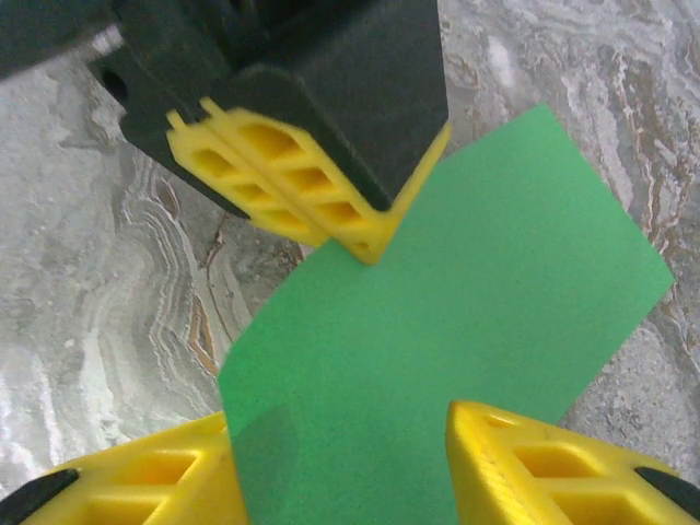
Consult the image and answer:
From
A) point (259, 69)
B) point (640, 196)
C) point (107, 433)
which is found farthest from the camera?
point (640, 196)

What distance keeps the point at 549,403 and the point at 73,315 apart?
165 mm

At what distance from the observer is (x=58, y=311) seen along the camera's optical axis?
13.4 cm

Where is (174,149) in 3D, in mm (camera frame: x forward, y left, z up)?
(91, 38, 24)

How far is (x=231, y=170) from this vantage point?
97 mm

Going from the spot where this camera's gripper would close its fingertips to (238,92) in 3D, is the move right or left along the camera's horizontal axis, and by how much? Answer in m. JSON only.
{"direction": "left", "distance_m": 0.019}

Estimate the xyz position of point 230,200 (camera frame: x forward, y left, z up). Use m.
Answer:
(0.107, 0.030, 0.016)

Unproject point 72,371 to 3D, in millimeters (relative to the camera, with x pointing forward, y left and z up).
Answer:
(128, 85, -33)

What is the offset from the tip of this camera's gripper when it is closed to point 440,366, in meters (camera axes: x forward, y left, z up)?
(0.047, -0.028, 0.001)

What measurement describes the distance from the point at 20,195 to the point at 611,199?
0.786 ft

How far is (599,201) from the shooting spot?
7.61 inches

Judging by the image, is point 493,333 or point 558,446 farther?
point 493,333

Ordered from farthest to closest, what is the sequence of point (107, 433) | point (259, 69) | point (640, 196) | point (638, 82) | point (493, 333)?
point (638, 82), point (640, 196), point (493, 333), point (107, 433), point (259, 69)

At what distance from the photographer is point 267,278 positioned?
0.15 metres

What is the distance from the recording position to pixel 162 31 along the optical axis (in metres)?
0.06

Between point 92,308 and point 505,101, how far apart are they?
0.648 ft

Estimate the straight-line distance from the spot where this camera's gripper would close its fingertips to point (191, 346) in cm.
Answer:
7.0

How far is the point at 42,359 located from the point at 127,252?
0.04 m

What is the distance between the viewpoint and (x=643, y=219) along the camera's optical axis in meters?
0.20

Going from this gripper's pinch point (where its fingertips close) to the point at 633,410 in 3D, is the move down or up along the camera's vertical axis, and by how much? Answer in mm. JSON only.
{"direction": "down", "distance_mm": 21}

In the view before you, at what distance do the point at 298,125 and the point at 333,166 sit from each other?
0.44 inches

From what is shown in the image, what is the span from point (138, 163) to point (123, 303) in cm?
5.3

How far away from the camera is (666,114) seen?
229 mm

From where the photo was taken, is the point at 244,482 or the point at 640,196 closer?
the point at 244,482

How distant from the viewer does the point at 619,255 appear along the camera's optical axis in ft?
0.61

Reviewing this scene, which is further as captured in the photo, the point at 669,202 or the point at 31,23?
the point at 669,202

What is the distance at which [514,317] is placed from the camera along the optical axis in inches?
6.21
